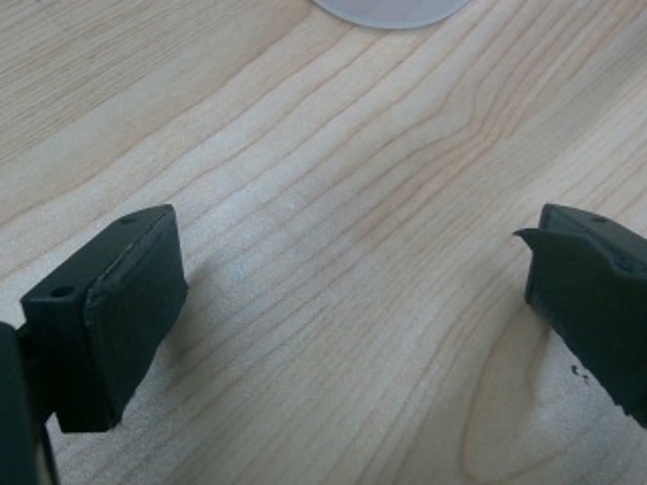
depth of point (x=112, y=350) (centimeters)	7
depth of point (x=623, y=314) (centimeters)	7
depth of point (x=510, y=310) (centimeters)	10
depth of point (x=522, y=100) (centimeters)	13
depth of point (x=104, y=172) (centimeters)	12
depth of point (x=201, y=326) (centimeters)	10
